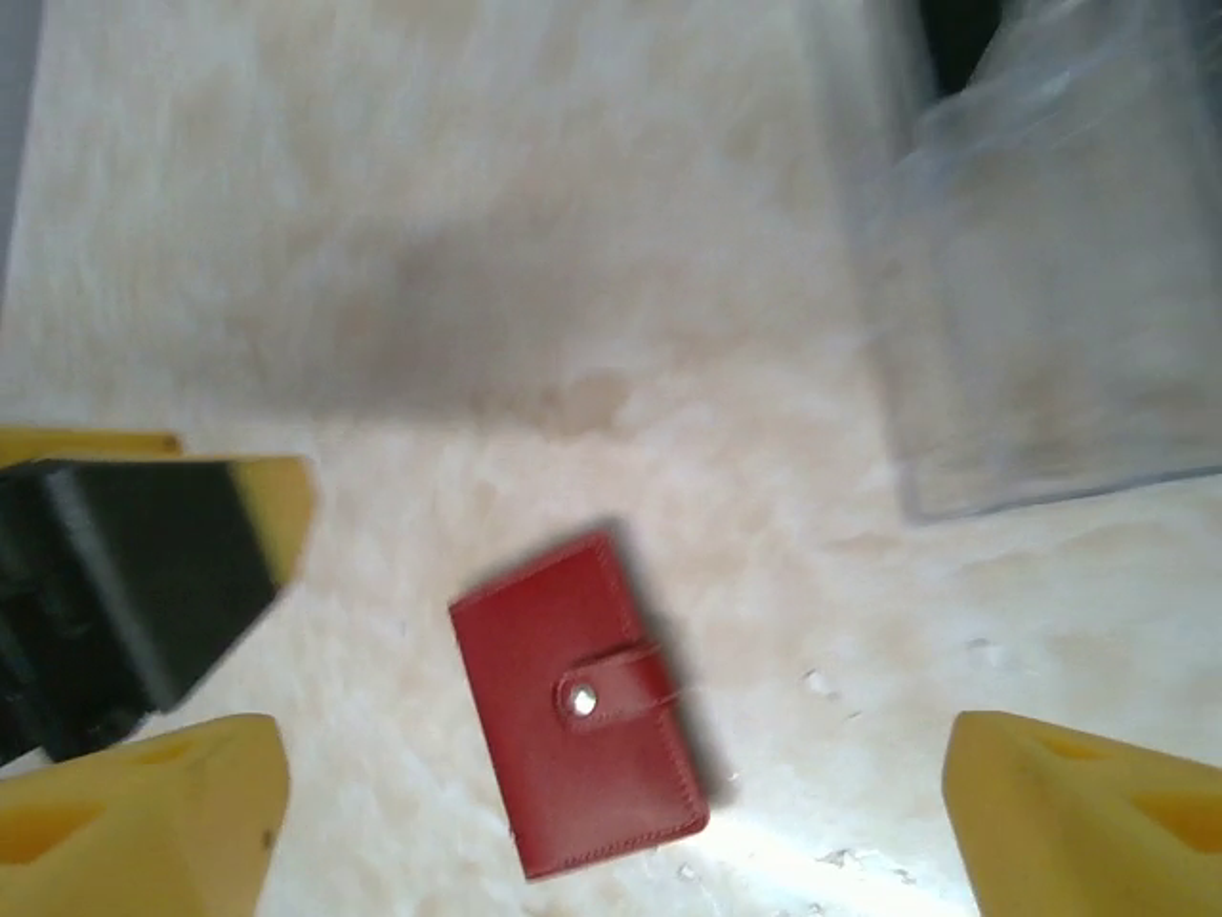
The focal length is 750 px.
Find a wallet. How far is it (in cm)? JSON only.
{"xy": [575, 692], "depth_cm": 25.9}
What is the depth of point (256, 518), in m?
0.178
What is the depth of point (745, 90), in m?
0.266
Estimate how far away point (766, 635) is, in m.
0.246
